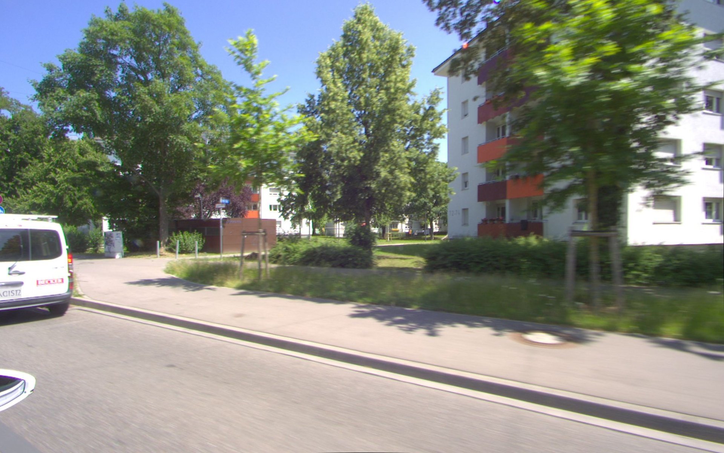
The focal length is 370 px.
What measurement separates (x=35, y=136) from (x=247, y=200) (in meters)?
22.9

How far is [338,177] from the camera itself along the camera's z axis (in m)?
15.7

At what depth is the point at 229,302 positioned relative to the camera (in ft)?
24.5

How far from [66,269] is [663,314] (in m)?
9.93

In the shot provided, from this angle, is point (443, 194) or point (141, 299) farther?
point (443, 194)

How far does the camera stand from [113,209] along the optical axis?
21.7 meters

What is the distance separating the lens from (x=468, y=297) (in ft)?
21.7

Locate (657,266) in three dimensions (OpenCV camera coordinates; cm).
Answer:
(678, 74, 852)

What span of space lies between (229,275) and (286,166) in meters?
3.31

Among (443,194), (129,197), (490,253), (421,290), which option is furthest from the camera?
(129,197)

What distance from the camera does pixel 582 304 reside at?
6612 mm

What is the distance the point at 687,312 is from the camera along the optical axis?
5372 mm

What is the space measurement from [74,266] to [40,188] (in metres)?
35.2

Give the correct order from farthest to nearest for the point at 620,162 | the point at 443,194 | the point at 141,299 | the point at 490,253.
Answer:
the point at 443,194
the point at 490,253
the point at 141,299
the point at 620,162

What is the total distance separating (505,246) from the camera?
10.7 metres

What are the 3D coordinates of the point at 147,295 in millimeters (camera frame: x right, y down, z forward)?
(-4811, 1332, 8292)

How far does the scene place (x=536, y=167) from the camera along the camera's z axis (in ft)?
20.6

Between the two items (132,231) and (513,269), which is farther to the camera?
(132,231)

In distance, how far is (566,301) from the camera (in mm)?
6262

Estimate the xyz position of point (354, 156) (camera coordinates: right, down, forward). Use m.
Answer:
(-0.31, -2.95, 14.71)

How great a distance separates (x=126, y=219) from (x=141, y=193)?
1.86 m

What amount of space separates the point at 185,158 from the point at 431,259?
1643cm

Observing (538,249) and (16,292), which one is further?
(538,249)
